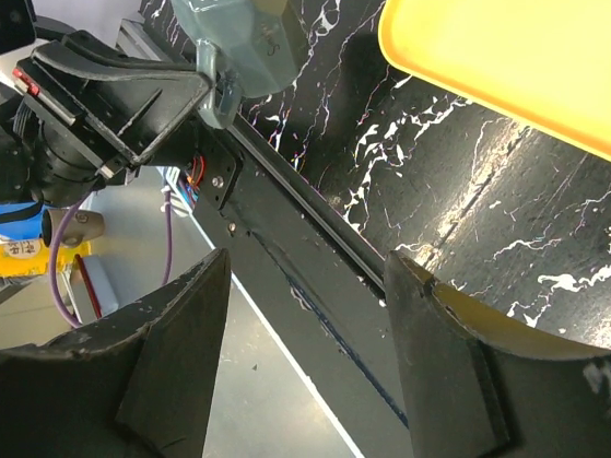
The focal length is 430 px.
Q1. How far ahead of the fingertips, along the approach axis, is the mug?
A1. 16.2 cm

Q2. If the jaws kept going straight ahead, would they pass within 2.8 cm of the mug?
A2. no

